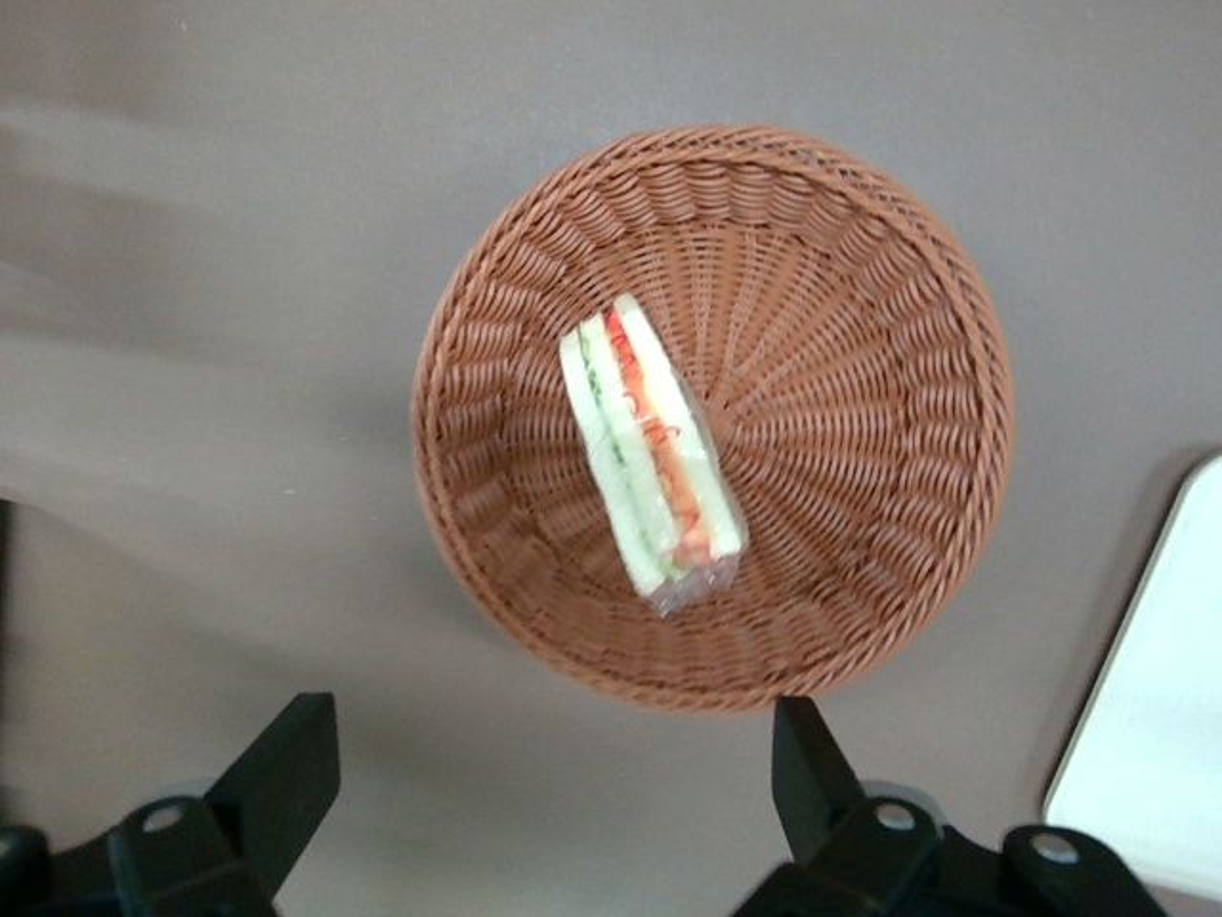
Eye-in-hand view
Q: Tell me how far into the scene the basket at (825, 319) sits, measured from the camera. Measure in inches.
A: 15.2 in
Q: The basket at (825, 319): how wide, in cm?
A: 28.8 cm
